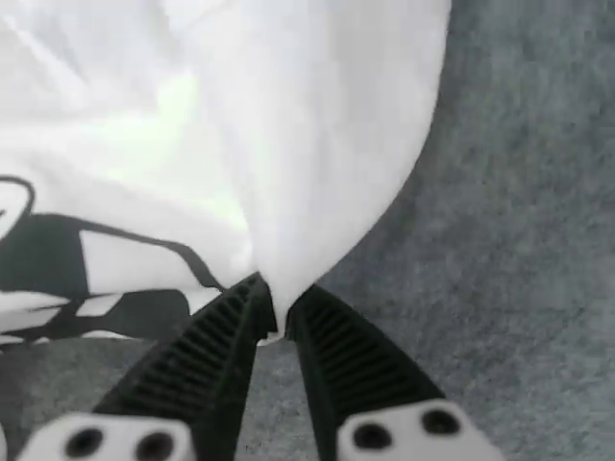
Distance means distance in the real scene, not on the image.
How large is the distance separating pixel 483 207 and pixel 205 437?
0.426ft

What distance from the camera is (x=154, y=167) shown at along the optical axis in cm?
14.6

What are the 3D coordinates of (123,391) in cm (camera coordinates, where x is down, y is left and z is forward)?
(3.2, 3.5, 8.5)

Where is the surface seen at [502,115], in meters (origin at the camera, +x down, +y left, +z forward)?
(-0.037, -0.069, 0.151)

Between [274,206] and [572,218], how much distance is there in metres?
0.115

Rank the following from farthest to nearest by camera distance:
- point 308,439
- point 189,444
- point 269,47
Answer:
1. point 308,439
2. point 269,47
3. point 189,444

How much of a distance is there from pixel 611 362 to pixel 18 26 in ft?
0.874

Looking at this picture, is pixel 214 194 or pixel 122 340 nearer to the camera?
pixel 214 194

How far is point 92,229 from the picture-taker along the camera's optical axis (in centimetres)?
15.4

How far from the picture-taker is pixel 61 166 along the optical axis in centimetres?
14.6

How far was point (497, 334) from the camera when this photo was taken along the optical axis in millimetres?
189

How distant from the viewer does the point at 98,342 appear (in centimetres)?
18.2

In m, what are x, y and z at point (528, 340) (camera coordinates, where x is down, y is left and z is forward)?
(0.050, -0.099, 0.191)

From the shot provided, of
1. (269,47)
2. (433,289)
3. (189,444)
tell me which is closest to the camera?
(189,444)

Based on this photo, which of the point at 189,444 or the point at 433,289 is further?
the point at 433,289

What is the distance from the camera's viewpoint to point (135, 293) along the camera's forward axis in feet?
0.537

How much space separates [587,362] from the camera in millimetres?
198

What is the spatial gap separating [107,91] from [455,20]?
0.370 ft

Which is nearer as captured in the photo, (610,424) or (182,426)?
(182,426)

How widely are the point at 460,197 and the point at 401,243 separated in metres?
0.028

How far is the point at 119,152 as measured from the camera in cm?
14.5

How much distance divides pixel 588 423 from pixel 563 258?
0.100 meters

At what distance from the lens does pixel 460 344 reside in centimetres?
19.0
